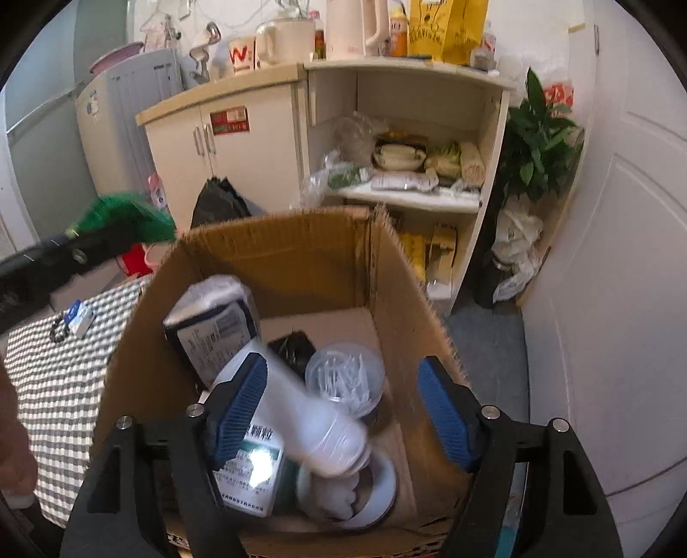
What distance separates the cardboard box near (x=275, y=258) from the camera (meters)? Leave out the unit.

0.285

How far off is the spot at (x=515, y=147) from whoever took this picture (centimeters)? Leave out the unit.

54.0

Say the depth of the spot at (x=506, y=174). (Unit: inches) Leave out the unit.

23.7

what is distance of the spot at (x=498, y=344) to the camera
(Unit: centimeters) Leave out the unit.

84.6

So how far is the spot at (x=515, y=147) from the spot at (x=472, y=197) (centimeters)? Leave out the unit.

20.6

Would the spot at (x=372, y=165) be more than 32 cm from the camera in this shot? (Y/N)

Y

